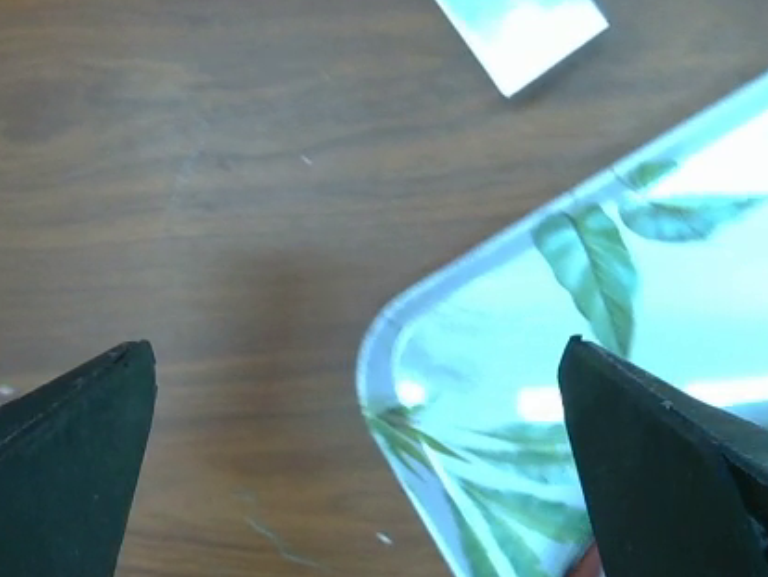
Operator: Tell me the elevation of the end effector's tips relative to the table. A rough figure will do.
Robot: About 17 cm.
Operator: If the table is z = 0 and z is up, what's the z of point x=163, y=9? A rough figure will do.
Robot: About 0 cm.
